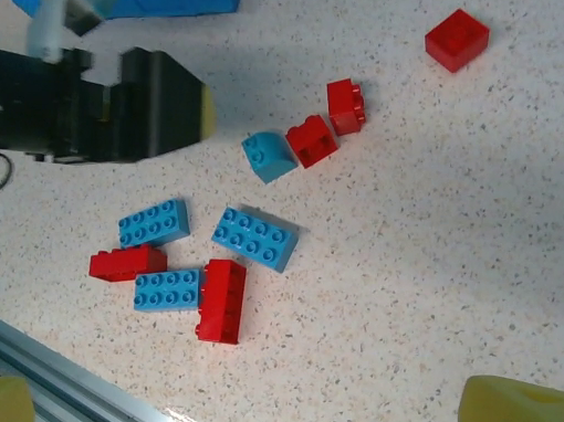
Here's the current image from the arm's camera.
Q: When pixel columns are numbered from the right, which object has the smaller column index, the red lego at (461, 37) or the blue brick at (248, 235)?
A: the red lego
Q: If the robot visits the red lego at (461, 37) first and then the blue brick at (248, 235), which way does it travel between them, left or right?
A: left
